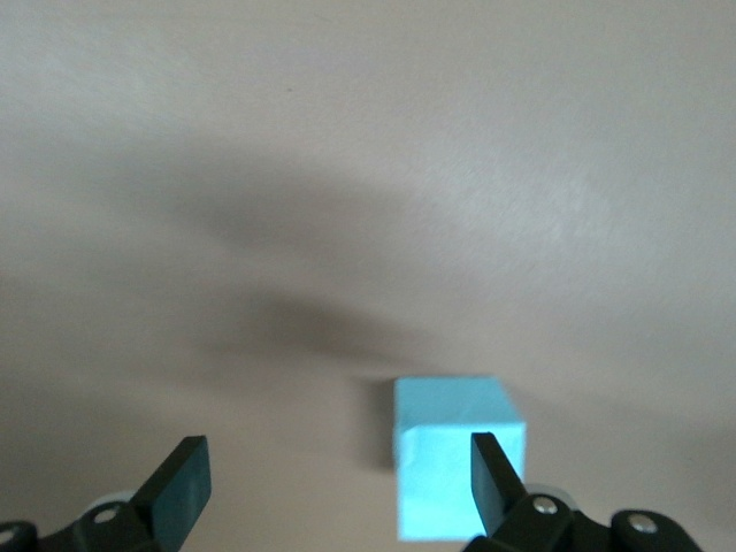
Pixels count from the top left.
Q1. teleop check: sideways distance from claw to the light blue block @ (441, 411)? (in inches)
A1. 1.8 inches to the right

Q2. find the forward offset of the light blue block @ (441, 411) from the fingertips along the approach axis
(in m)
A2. 0.058 meters

